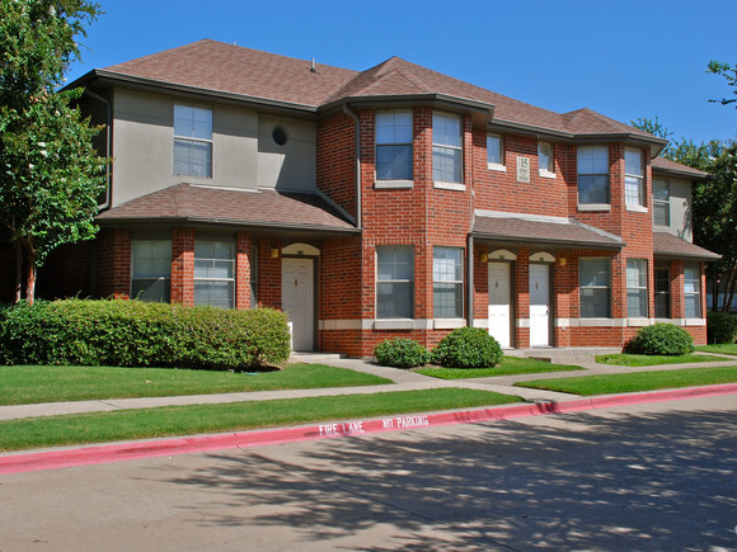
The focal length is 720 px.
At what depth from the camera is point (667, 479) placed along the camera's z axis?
6.83 metres

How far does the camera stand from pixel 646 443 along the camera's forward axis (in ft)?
28.5

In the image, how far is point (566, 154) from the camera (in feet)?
70.1

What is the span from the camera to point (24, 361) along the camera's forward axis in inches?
533

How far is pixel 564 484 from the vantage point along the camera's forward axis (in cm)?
660

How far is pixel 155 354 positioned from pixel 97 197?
4.31 m

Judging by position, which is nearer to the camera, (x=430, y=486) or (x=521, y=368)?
(x=430, y=486)

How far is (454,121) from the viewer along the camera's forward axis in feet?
58.4

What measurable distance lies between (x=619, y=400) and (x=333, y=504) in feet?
26.4

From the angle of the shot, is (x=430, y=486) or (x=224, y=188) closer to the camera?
(x=430, y=486)

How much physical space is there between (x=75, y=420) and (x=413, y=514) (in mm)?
5004

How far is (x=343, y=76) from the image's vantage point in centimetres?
2113

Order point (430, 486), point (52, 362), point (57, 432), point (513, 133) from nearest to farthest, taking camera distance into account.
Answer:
point (430, 486), point (57, 432), point (52, 362), point (513, 133)

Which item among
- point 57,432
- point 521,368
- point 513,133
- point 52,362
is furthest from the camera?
point 513,133

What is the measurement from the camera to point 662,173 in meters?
24.4

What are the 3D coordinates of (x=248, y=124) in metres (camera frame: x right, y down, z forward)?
(-2.92, -3.68, 17.44)

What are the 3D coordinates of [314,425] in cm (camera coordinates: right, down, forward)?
(-68, 189, 907)

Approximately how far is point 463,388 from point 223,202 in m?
7.16

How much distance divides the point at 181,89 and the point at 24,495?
11978mm

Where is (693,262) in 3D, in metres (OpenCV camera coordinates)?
(10.81, -0.47, 24.09)

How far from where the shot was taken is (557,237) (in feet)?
63.1

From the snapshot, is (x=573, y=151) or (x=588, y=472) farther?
(x=573, y=151)

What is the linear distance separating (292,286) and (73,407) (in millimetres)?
8256
